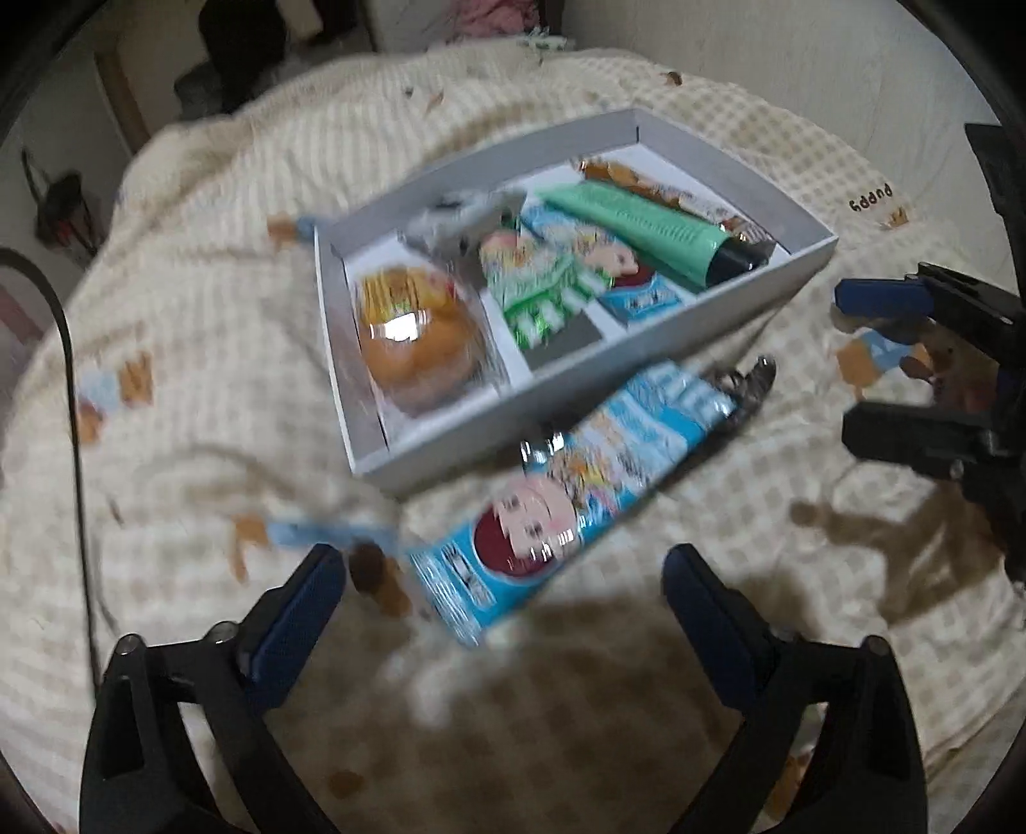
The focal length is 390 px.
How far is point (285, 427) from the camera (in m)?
0.149
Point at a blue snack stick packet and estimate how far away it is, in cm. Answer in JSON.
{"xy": [635, 438], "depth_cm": 14.3}
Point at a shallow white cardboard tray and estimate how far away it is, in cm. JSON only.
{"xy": [489, 418], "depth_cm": 14.8}
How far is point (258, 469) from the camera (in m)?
0.135
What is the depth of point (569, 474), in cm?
14.3
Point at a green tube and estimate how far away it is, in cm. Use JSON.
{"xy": [692, 247], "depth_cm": 15.7}
